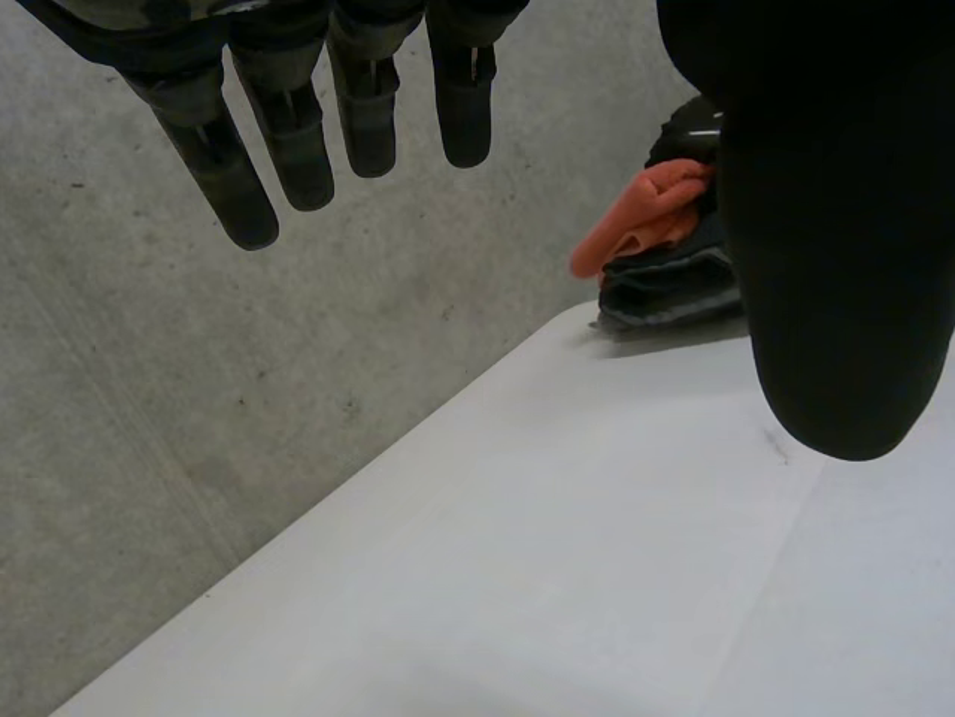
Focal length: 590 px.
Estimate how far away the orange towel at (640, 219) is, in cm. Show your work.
Actual size ≈ 6.9 cm
Edges: (617, 200), (670, 244)
Size in pixels = √((670 - 617)² + (244 - 200)²) = 69 px
Distance from the camera = focal length · actual size / size in pixels = 590 · 6.9 / 69 = 59.0 cm
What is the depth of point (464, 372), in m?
0.875
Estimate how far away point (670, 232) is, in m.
0.578
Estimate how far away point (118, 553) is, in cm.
58.1
